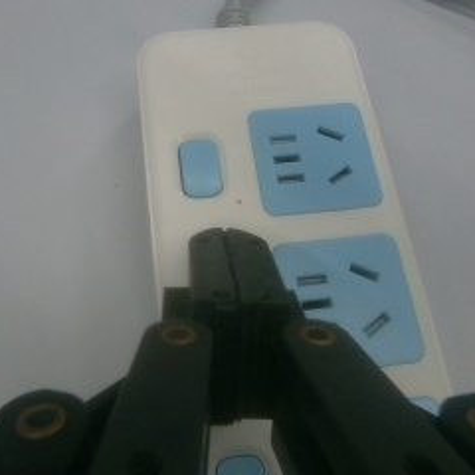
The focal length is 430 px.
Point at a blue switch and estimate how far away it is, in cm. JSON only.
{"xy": [198, 167], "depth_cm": 12.4}
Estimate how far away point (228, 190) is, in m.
0.122
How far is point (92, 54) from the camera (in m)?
0.172
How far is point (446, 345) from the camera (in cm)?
13.9
